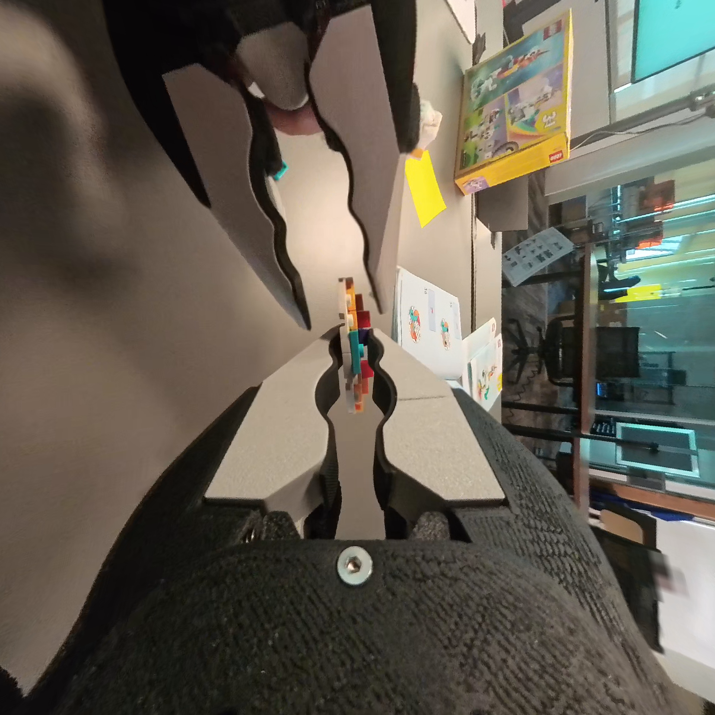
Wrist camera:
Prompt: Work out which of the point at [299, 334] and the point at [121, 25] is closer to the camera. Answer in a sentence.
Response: The point at [121, 25] is closer.

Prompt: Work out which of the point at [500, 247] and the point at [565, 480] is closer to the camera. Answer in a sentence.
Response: The point at [500, 247] is closer.

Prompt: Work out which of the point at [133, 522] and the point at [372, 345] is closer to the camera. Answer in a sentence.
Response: The point at [133, 522] is closer.

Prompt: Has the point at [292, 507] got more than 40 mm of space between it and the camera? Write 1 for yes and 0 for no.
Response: 1

